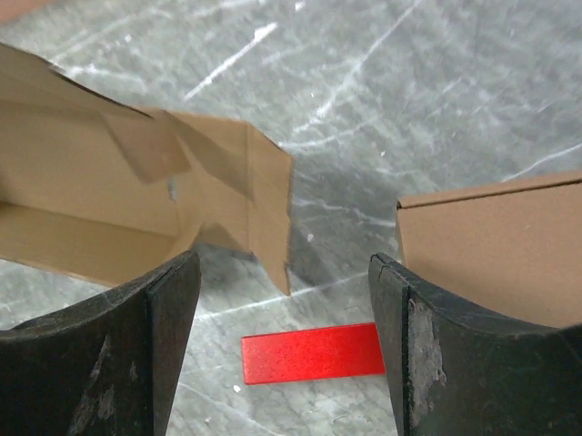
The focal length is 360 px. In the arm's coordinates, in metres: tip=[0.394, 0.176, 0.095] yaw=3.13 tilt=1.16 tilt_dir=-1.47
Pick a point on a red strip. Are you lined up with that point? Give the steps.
Red strip: pixel (346, 350)
Where the gripper would land, going straight down: (327, 276)
Error right in the picture ≈ 0.013 m
Error up in the picture ≈ -0.044 m
Picture right, in the arm's axes = (cos(yaw), sin(yaw)) = (cos(3.13), sin(3.13)) = (-1.000, 0.012)
Picture up, in the arm's axes = (-sin(yaw), cos(yaw)) = (-0.012, -1.000)
Move = error right * picture right + error up * picture up = 0.013 * (-1.000, 0.012) + (-0.044) * (-0.012, -1.000) = (-0.012, 0.044) m
New position = tip + move = (0.394, 0.176) + (-0.012, 0.044) = (0.382, 0.220) m
Distance to move = sqrt((-0.012)^2 + 0.044^2) = 0.046 m
Lined up (within 0.02 m)? 0.046 >= 0.02, so no
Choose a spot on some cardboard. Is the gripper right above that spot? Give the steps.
Cardboard: pixel (112, 186)
Where the gripper would land, going straight down: (327, 276)
Error right in the picture ≈ -0.136 m
Error up in the picture ≈ 0.056 m
Picture right, in the arm's axes = (cos(yaw), sin(yaw)) = (cos(3.13), sin(3.13)) = (-1.000, 0.012)
Picture up, in the arm's axes = (-sin(yaw), cos(yaw)) = (-0.012, -1.000)
Move = error right * picture right + error up * picture up = -0.136 * (-1.000, 0.012) + 0.056 * (-0.012, -1.000) = (0.135, -0.058) m
New position = tip + move = (0.394, 0.176) + (0.135, -0.058) = (0.529, 0.118) m
Distance to move = sqrt(0.135^2 + (-0.058)^2) = 0.147 m
Lined up (within 0.02 m)? 0.147 >= 0.02, so no
